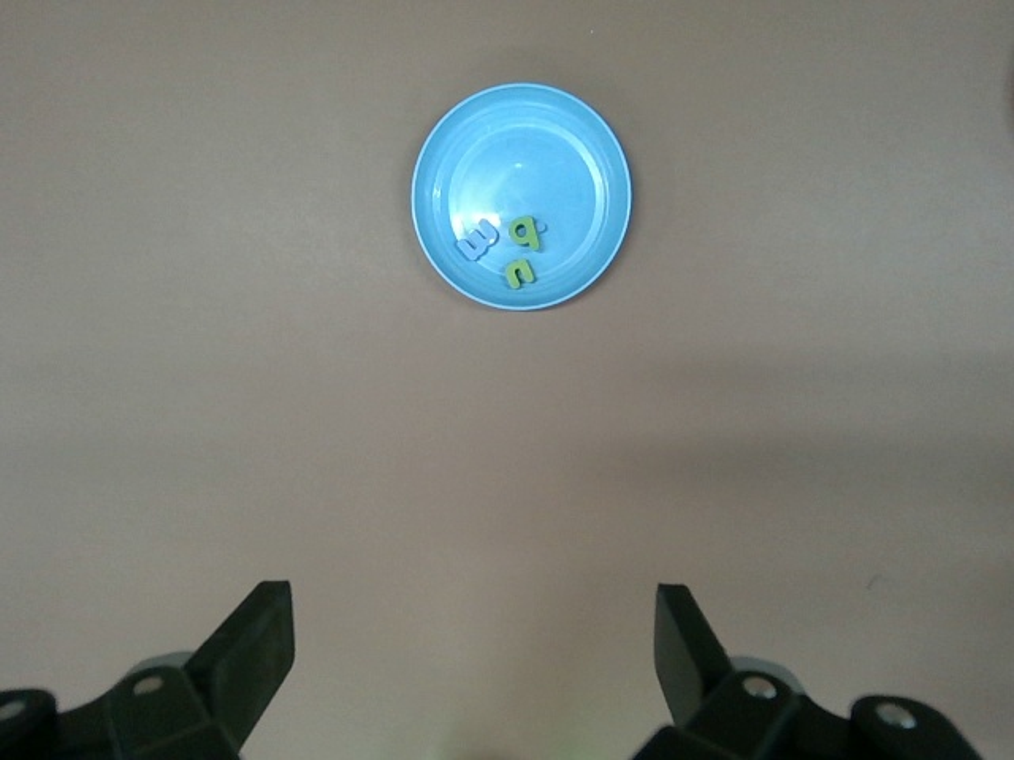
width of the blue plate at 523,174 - 199 millimetres.
